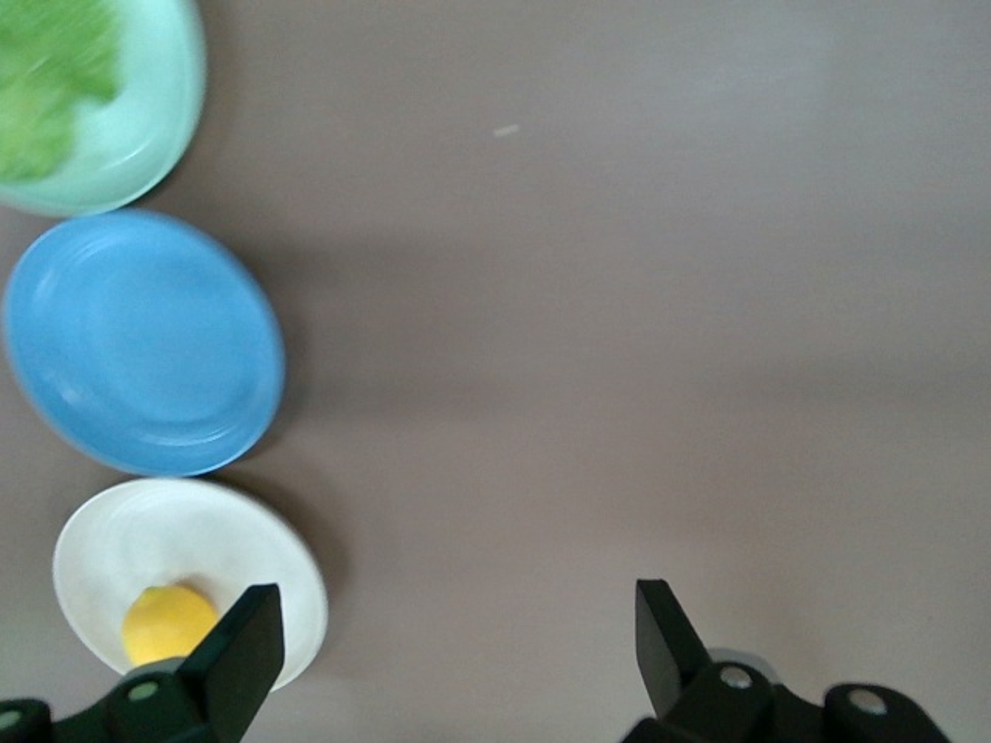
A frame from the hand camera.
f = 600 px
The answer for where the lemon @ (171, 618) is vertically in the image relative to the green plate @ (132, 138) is down.
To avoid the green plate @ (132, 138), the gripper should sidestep right.
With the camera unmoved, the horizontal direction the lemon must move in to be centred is right.
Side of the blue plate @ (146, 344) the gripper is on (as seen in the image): right
